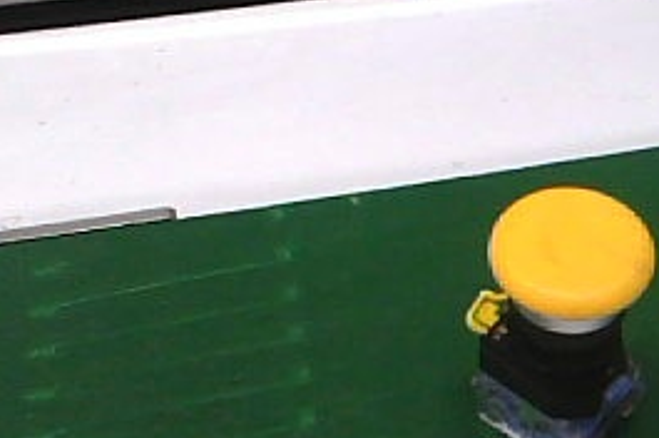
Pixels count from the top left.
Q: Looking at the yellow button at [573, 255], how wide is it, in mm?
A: 39mm.
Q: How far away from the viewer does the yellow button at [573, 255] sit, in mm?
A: 289mm.
